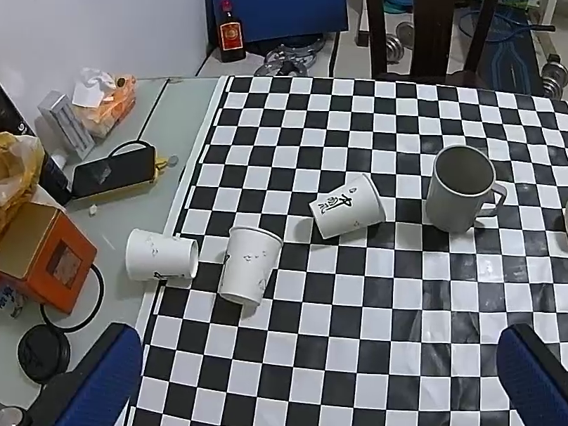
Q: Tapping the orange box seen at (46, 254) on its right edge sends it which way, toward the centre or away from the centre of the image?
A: away from the centre
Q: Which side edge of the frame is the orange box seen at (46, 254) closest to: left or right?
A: left
